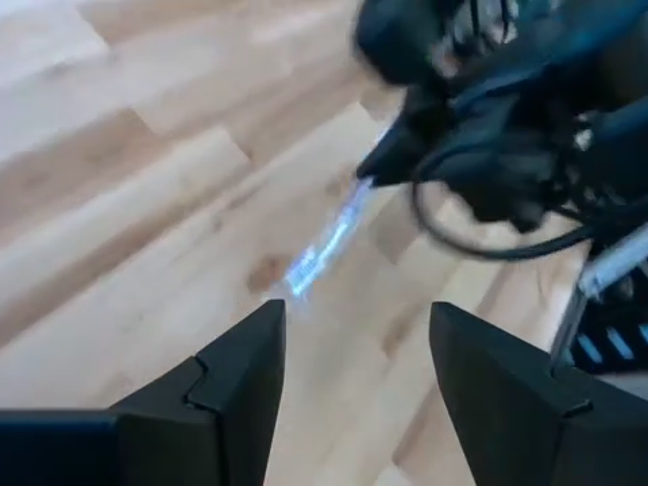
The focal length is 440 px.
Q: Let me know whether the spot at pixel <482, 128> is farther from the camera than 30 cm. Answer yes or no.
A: no
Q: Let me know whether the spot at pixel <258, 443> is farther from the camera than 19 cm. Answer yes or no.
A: no
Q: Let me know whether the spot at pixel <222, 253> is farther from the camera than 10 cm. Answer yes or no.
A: yes
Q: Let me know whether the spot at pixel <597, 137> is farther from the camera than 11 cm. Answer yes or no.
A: yes
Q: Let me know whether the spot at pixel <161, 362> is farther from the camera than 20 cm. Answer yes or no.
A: yes
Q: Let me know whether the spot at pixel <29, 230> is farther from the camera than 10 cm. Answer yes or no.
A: yes
